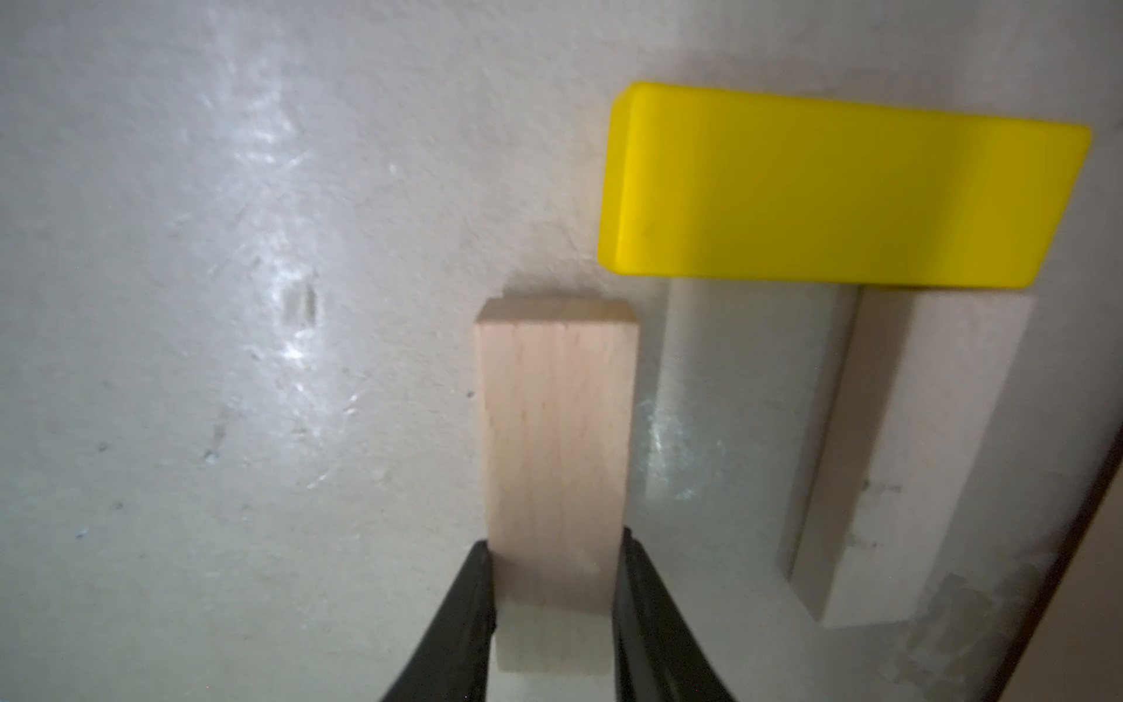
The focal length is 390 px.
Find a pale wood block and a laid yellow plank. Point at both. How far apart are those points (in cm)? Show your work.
Pale wood block: pixel (933, 342), depth ≈ 8.5 cm
Laid yellow plank: pixel (754, 186), depth ≈ 7.2 cm
Offset across the image ≈ 5.3 cm
Depth offset = 8.5 − 7.2 = 1.3 cm
Distance = √(offset across the image² + depth offset²) = √(5.3² + 1.3²) = 5.5 cm
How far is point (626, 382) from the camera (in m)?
0.07
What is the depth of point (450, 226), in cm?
8.0
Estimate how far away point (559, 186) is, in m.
0.08
